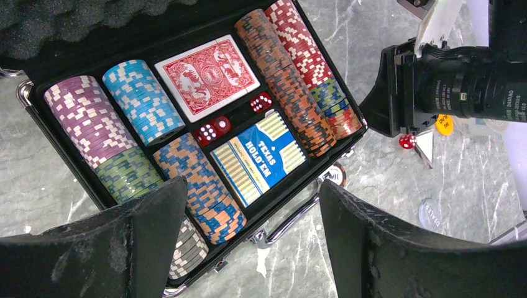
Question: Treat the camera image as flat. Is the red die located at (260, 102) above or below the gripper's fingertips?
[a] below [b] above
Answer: b

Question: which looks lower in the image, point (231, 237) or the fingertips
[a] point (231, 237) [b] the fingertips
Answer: a

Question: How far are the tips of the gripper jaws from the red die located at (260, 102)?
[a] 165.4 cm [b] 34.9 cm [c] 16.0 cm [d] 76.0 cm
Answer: c

